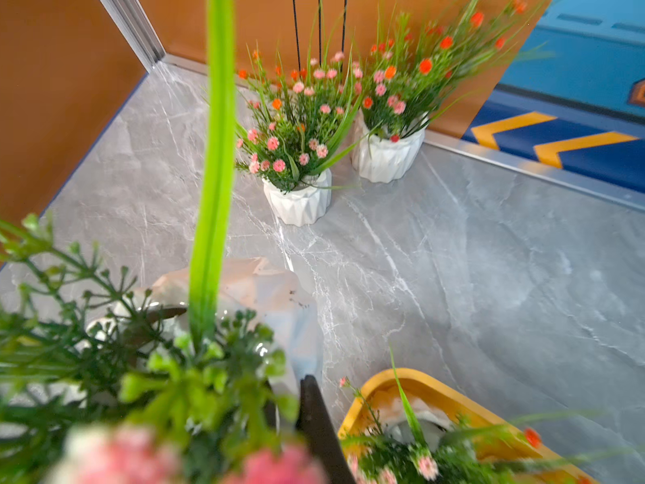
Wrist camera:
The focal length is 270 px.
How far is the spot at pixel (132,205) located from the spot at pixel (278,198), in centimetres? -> 26.3 centimetres
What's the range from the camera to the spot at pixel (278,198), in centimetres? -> 32.7 centimetres
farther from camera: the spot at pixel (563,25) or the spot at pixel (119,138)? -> the spot at pixel (119,138)
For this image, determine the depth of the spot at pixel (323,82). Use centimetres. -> 25.0 centimetres
